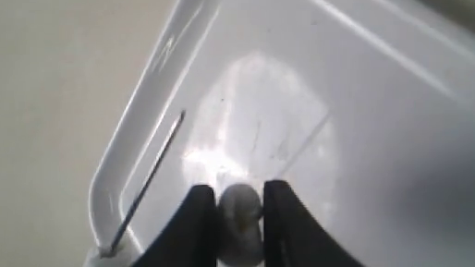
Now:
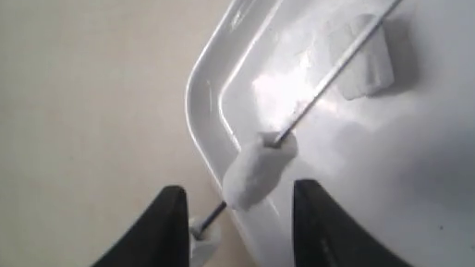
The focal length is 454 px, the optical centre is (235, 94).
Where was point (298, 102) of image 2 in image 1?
hidden
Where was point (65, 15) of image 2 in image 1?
out of view
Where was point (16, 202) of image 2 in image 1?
out of view
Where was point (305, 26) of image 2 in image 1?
[182, 136]
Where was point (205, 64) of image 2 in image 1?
[104, 170]
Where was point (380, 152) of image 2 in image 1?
hidden
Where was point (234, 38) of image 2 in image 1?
[127, 146]
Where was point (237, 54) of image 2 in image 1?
[132, 160]
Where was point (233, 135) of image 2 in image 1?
[133, 236]
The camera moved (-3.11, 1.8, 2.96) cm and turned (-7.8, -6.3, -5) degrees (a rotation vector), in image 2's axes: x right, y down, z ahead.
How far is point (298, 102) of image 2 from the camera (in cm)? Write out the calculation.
In image 1: hidden, so can't triangulate
Estimated depth ≈ 19.8 cm
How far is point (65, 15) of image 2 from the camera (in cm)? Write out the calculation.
In image 1: out of view, so can't triangulate
Estimated depth ≈ 39.2 cm
